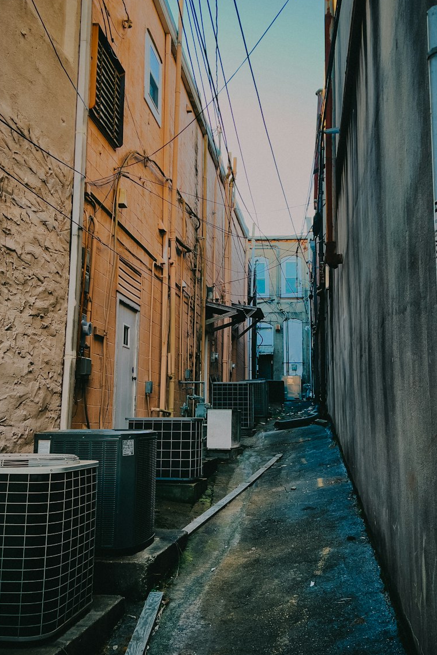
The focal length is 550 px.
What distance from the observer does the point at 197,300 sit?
13.0 meters

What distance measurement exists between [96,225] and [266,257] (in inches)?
914

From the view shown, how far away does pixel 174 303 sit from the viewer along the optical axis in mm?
10431

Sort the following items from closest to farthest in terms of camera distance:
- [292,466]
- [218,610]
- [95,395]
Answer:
[218,610] → [95,395] → [292,466]

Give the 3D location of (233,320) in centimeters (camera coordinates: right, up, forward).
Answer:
(41, 20, 1523)

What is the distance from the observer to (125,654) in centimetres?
303

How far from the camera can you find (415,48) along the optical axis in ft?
7.43

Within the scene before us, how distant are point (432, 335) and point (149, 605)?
2.64 m

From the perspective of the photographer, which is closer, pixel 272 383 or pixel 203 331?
pixel 203 331

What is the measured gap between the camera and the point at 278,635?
3189mm

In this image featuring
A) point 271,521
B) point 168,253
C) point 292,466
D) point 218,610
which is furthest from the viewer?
point 168,253

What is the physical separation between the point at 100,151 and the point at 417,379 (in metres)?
5.52

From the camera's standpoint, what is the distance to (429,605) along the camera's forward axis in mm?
2194

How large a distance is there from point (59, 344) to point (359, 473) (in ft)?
10.4

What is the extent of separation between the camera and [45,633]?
2599 mm

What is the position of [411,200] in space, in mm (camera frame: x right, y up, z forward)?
(838, 555, 2417)

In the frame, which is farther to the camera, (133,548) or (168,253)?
(168,253)

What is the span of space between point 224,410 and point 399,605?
6748mm

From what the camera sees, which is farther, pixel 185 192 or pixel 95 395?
pixel 185 192

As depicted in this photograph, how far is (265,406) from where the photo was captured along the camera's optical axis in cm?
1598

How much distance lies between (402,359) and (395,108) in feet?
4.17

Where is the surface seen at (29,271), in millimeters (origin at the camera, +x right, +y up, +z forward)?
(-1735, 519, 5055)

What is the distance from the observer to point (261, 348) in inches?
1156
